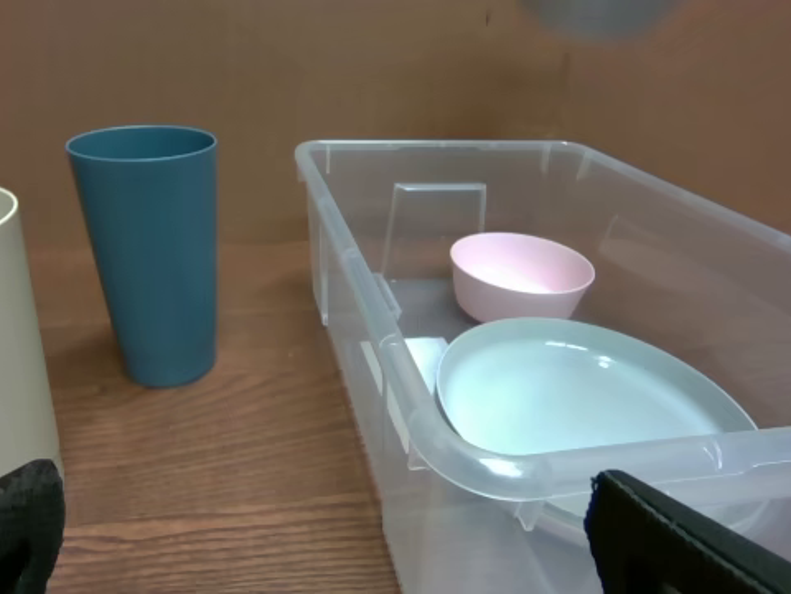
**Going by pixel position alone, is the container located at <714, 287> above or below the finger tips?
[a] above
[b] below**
[a] above

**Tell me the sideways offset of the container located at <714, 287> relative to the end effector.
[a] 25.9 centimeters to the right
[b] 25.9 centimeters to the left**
[a] 25.9 centimeters to the right

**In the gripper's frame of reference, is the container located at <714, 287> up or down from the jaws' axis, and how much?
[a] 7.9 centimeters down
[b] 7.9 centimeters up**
[a] 7.9 centimeters down

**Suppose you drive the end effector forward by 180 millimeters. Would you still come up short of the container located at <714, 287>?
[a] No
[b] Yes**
[b] Yes

